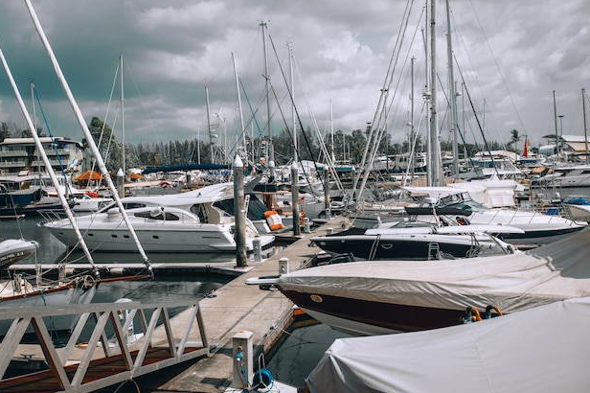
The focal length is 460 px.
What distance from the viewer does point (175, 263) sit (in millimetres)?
18304

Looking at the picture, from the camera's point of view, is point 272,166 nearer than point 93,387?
No

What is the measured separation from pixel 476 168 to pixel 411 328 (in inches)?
1436

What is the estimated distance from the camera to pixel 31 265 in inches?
679

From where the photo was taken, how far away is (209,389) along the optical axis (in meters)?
6.25

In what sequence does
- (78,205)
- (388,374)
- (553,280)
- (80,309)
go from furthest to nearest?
(78,205), (553,280), (80,309), (388,374)

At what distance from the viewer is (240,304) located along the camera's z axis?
10.3 meters

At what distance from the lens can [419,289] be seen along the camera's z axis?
6.91 metres

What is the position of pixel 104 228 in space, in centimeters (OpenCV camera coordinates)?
(-835, 141, 2000)

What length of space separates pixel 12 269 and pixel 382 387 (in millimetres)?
17283

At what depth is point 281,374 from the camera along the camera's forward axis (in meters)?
8.49

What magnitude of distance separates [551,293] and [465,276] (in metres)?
1.21

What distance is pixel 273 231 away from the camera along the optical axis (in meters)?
23.9

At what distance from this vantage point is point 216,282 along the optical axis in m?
15.6

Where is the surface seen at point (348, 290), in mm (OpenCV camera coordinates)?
(862, 1531, 7379)

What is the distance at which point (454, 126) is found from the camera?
28.6 meters

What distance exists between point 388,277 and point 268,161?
31.3 meters

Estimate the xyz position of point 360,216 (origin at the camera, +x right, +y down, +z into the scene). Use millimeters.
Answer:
(2763, 828, 19165)

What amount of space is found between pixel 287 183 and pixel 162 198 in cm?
2178

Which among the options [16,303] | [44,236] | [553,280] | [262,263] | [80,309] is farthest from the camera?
[44,236]

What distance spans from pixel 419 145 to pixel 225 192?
141ft

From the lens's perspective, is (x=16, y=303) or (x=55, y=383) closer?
(x=55, y=383)

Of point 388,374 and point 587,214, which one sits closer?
point 388,374
